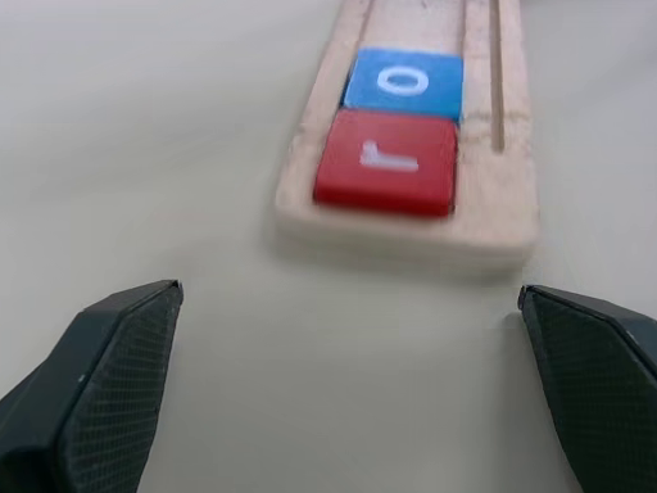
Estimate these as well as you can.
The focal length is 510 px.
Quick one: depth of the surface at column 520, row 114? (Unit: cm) 14.6
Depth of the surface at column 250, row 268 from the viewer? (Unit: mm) 130
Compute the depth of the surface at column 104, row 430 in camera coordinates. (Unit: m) 0.065
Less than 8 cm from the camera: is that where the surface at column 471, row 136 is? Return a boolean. false
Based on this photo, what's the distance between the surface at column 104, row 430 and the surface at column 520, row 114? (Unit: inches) 5.2
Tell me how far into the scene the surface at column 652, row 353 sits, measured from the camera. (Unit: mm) 67
